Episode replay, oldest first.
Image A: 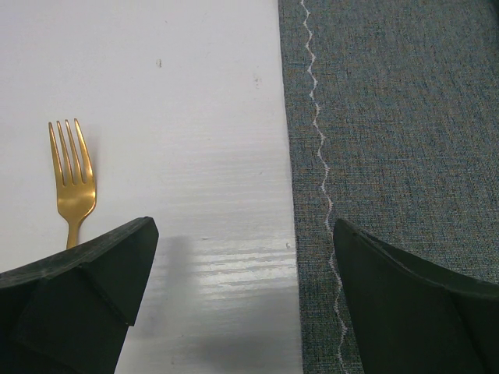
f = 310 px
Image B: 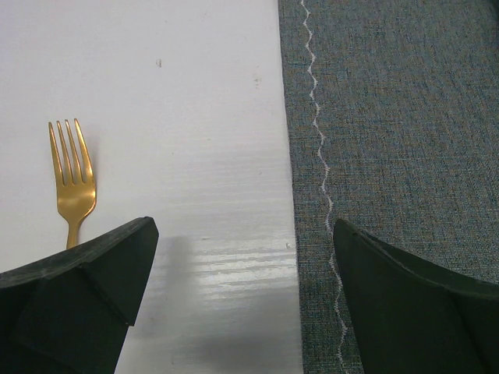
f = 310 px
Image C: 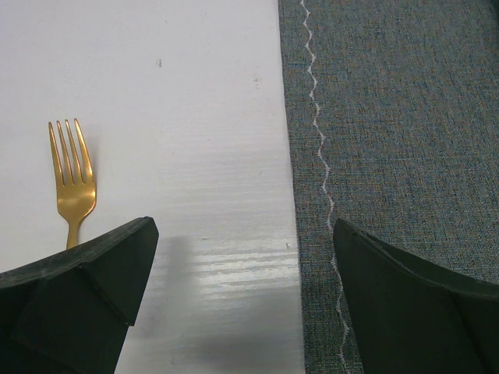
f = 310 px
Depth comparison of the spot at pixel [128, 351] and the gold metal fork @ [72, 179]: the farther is the gold metal fork @ [72, 179].
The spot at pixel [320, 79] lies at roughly 21.6 centimetres from the camera.
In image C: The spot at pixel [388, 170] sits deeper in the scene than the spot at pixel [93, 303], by 9.6 centimetres.
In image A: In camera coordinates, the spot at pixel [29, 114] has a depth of 21.3 centimetres.
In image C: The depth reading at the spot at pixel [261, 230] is 18.1 centimetres.
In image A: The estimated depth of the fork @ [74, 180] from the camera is 18.9 centimetres.
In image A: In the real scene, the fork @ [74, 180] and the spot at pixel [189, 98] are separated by 9.3 centimetres, point to point.
